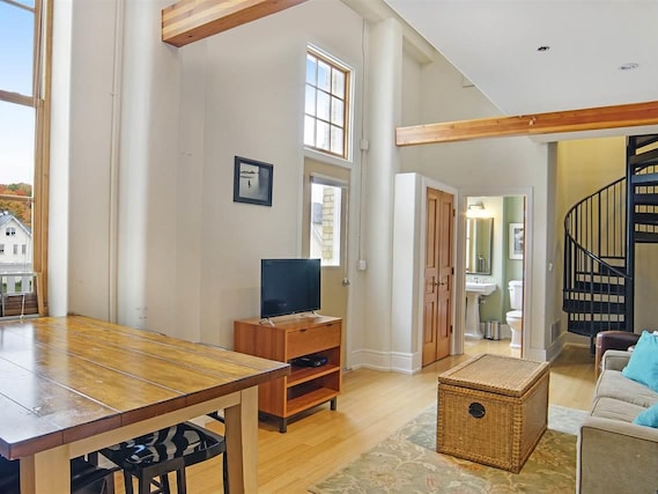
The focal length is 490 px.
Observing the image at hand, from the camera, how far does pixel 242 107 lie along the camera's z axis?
3.90 metres

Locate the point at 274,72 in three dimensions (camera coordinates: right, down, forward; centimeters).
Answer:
(-47, -150, 420)

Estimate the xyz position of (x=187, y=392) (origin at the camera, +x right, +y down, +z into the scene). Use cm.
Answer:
(-44, 45, 152)

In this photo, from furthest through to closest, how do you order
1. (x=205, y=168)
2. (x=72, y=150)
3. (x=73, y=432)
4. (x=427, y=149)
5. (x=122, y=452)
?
(x=427, y=149) > (x=205, y=168) > (x=72, y=150) > (x=122, y=452) > (x=73, y=432)

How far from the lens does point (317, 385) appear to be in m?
4.10

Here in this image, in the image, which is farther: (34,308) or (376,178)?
(376,178)

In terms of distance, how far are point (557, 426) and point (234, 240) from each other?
2.84 metres

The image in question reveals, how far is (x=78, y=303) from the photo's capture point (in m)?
2.88

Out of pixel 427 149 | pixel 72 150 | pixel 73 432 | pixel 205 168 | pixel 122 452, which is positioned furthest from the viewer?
pixel 427 149

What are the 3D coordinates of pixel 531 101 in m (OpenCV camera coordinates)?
(1.74, -1.26, 4.24)

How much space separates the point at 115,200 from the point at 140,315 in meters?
0.73

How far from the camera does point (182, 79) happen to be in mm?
3292

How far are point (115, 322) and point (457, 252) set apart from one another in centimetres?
448

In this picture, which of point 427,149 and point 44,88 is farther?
point 427,149

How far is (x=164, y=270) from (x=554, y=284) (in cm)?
521

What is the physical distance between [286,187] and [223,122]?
2.83 ft

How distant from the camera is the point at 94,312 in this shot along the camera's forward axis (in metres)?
2.95

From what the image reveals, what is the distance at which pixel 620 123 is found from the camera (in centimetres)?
428

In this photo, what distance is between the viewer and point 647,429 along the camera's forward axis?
209cm

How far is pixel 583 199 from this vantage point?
6.54 metres

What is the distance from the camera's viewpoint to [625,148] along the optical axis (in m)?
6.63

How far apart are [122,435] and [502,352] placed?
5.85 m

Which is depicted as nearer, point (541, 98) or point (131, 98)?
point (131, 98)
